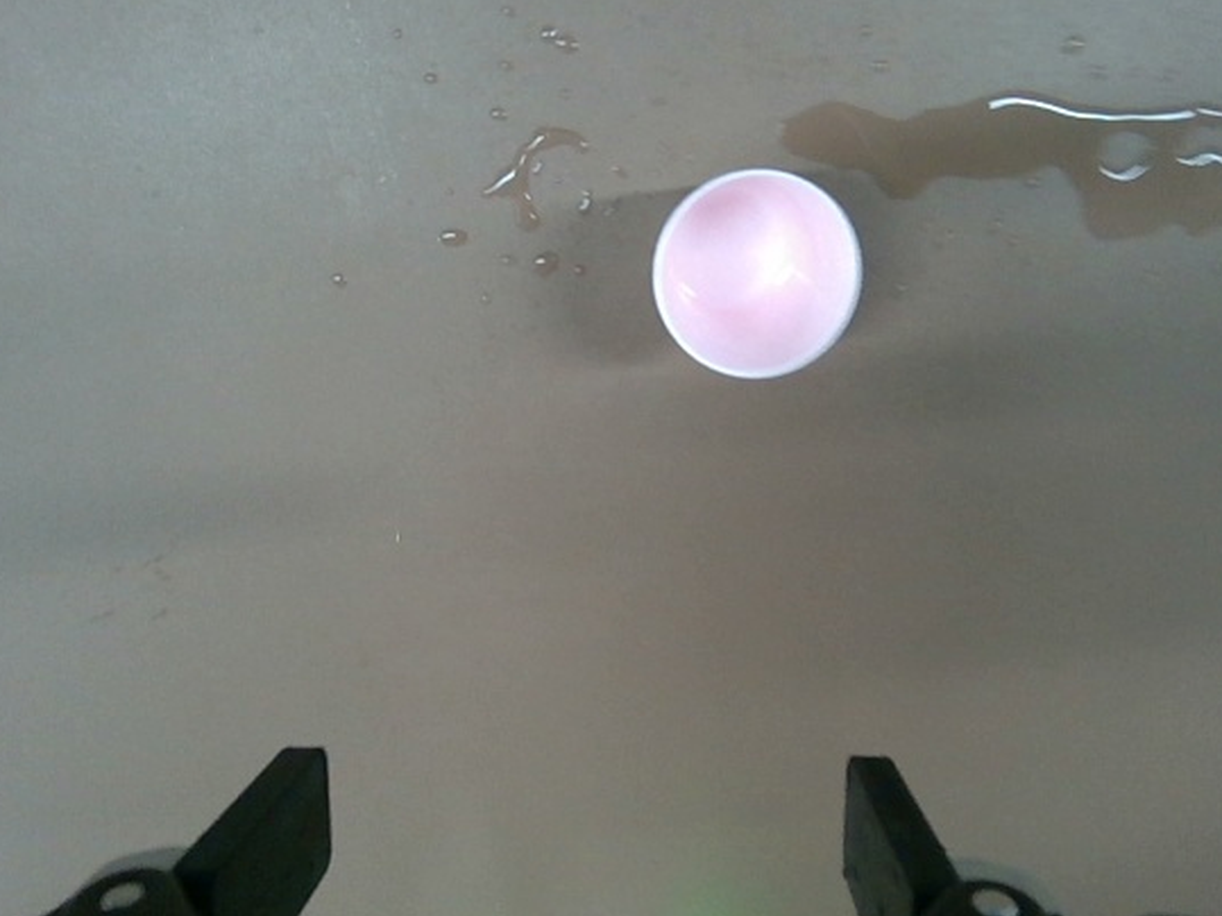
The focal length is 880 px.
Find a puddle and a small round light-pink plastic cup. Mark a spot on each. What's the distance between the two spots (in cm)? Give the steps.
Puddle: at (1127, 162), depth: about 39.5 cm
Small round light-pink plastic cup: at (756, 264), depth: about 35.5 cm
Gap across the image: about 18.3 cm
Depth gap = 39.5 - 35.5 = 4.0 cm
Total distance = sqrt(gap across the image^2 + depth gap^2) = sqrt(18.3^2 + 4.0^2) = 18.7 cm
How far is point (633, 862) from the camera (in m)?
0.55
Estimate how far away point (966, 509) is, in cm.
46.0
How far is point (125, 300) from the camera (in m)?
0.41
